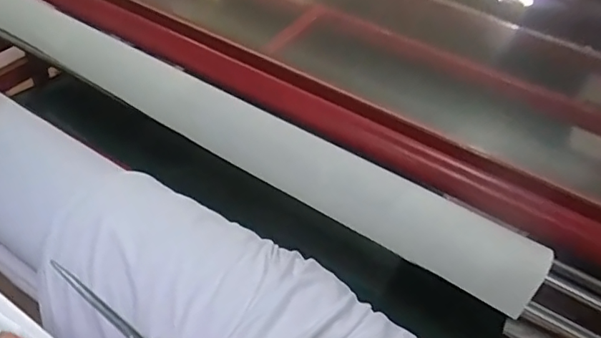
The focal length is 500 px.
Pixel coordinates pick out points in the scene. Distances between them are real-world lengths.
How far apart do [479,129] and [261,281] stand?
32.26 inches

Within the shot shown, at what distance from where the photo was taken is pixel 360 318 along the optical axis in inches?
26.54

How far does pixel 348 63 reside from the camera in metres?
1.461

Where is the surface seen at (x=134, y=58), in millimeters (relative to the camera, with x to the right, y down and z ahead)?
(-432, -287, 1254)

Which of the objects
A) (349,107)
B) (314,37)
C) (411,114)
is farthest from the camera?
(314,37)

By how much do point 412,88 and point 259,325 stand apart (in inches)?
35.09

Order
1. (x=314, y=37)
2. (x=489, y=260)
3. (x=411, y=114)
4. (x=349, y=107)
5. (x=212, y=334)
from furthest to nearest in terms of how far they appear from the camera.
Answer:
(x=314, y=37) → (x=411, y=114) → (x=349, y=107) → (x=489, y=260) → (x=212, y=334)

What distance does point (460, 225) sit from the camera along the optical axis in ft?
3.502

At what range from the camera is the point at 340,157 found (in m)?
1.135

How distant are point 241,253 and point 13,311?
342 millimetres

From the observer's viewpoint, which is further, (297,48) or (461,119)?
(297,48)

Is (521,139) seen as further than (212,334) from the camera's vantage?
Yes

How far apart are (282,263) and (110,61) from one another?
853mm

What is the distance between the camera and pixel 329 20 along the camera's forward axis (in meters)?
1.550

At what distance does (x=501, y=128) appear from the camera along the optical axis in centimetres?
123.4

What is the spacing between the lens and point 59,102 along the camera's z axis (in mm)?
2087

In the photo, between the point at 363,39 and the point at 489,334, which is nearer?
the point at 363,39

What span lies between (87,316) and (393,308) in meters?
1.197

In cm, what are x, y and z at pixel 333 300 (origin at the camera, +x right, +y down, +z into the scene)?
(3.8, 16.8, 64.7)

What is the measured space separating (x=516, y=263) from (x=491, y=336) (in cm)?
61.9

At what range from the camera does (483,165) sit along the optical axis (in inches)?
43.54

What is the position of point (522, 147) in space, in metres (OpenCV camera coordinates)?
(0.501, -0.049, 1.243)

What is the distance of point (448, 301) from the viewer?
1571mm
